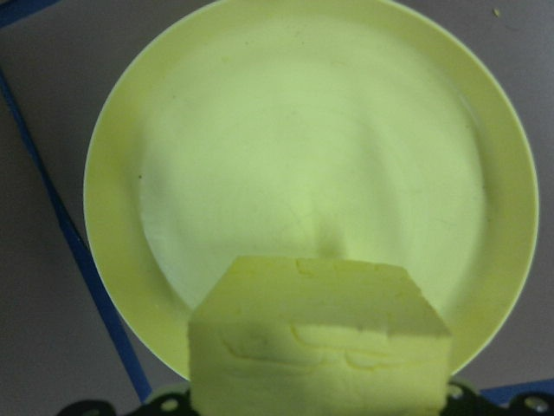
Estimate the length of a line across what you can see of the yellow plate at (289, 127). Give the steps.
Physical size ≈ 19.6 cm
Edge pixels: (84, 190), (536, 182)
Size in pixels = √((536 - 84)² + (190 - 182)²) = 452 px
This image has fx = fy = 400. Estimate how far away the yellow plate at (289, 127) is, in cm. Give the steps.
Depth = focal length × physical size / size in pixels = 400 × 19.6 / 452 = 17.3 cm
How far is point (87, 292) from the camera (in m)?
0.221
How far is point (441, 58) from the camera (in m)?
0.159
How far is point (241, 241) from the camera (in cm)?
19.6
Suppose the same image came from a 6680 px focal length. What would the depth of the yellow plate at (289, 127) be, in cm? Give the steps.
Depth = focal length × physical size / size in pixels = 6680 × 19.6 / 452 = 289.7 cm
